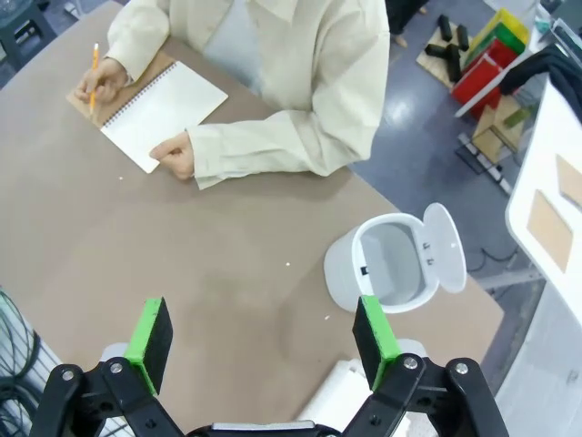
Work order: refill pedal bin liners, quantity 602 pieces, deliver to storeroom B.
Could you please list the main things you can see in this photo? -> Person, pencil, notebook, white bin, table, gripper
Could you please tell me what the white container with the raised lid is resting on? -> It is resting on the brown table.
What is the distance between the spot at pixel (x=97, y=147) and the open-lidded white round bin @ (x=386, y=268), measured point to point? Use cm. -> 55 cm
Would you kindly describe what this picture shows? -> A person in a cream jacket sits at a brown table with a pencil and a spiral notebook, while a white bin with an open lid stands nearby and two green-tipped gripper fingers reach in from the bottom edge.
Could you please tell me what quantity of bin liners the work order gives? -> 602 pieces
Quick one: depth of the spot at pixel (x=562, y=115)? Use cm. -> 86 cm
